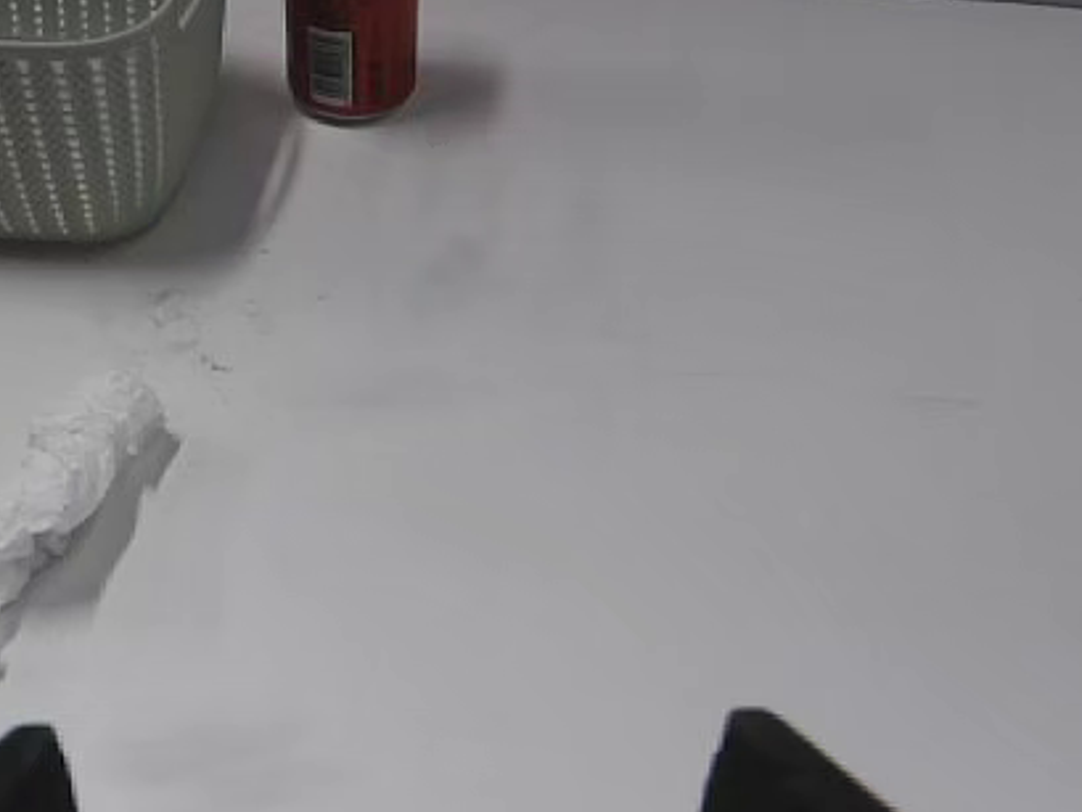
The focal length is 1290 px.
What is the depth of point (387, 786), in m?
0.350
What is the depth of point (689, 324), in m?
0.469
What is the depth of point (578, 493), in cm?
41.7
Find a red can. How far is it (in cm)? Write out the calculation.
Pixel: (353, 19)
Endpoints: (287, 44), (416, 44)
Size in pixels = 416 − 287 = 129 px
Actual size ≈ 5.3 cm
Depth = focal length × actual size / size in pixels = 1290 × 5.3 / 129 = 53.0 cm
